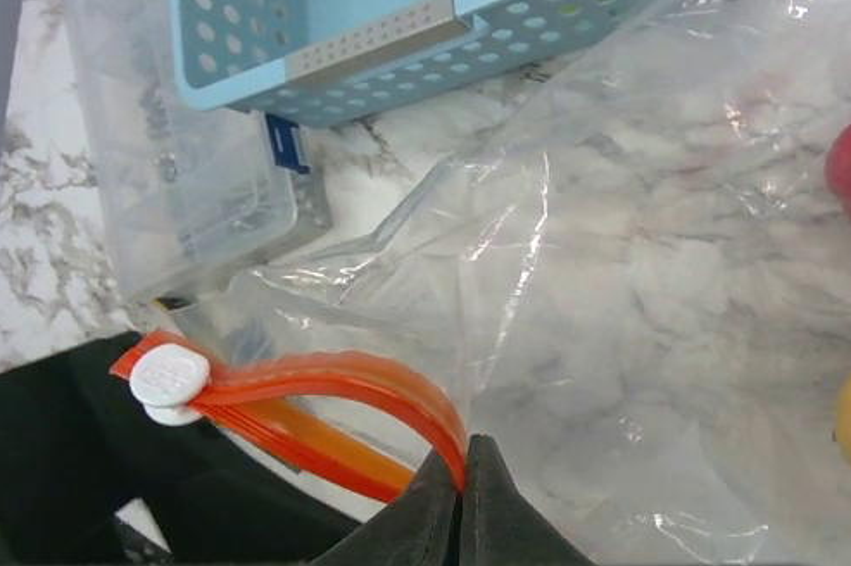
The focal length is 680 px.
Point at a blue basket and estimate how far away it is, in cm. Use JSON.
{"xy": [282, 12], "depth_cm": 35.9}
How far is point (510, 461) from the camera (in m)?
0.323
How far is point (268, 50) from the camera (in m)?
0.344
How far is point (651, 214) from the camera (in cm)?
28.9
